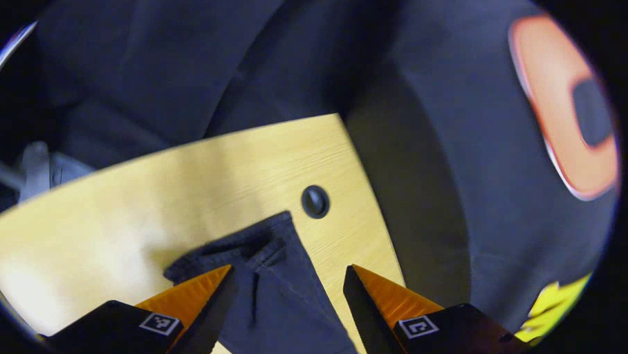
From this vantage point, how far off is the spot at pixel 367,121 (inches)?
15.0 in
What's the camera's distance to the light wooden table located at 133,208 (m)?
0.205 m
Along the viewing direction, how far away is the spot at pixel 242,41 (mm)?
386 mm
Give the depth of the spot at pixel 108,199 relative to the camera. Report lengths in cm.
18.5 cm
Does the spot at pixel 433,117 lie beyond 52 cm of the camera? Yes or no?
no
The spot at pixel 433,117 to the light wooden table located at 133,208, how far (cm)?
41.1 cm
